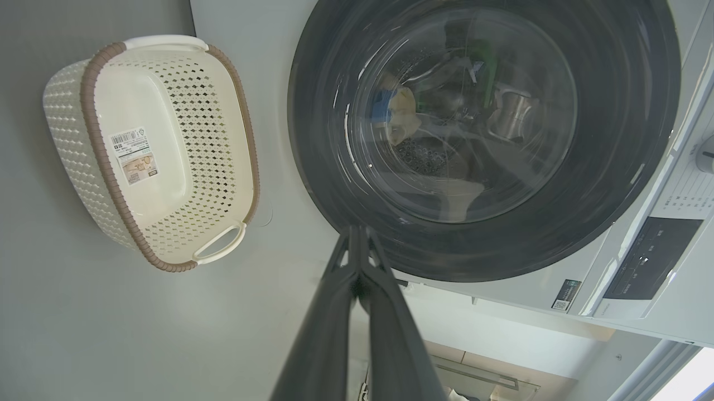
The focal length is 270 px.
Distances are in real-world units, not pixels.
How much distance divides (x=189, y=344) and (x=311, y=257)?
0.356 metres

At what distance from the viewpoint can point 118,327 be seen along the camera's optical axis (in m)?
0.436

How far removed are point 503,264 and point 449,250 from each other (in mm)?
79

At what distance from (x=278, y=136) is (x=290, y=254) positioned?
9.57 inches

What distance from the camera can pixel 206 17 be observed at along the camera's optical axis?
40.4 cm

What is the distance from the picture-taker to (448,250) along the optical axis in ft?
1.435

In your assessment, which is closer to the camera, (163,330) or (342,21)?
(342,21)

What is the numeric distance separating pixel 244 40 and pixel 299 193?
25.9cm

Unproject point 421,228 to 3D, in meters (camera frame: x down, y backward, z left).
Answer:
(0.057, -0.457, -0.110)

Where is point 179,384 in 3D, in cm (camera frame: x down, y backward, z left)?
(41.5, -56.9, 38.4)

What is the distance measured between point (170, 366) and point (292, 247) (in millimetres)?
359

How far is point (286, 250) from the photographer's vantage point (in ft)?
1.826

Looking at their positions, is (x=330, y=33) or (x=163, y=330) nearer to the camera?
(x=330, y=33)

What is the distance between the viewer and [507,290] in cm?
45.3

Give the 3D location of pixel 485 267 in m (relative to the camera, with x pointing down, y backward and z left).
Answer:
(0.114, -0.418, -0.201)

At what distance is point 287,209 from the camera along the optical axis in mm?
514

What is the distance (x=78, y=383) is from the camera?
14.75 inches

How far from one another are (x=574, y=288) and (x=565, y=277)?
1.13 inches

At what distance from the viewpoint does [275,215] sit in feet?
1.731

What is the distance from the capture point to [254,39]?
402mm
